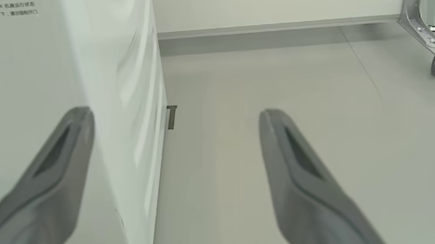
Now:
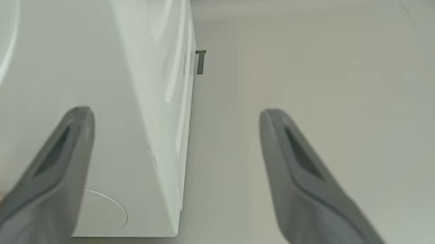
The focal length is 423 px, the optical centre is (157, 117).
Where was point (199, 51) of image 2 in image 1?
[170, 106]
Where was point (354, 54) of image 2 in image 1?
[317, 110]
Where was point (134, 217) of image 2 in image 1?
out of view
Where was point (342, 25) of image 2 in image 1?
[306, 82]
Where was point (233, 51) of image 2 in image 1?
[203, 106]
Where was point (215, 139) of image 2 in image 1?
[186, 195]
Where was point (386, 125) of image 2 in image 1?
[348, 180]
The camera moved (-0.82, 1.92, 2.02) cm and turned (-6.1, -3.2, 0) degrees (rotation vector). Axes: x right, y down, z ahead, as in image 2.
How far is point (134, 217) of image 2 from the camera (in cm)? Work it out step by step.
Same point in image 1: out of view, so can't triangulate
Estimated depth ≈ 53.8 cm
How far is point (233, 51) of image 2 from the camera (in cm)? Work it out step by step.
Same point in image 1: (203, 106)
Lens distortion: small
With the camera's turn undone = (203, 106) rotated by (6.1, 3.2, 0) degrees = (228, 60)
Parallax in y = 60 - 51 = 9 px, too small to triangulate
Estimated depth ≈ 94.7 cm
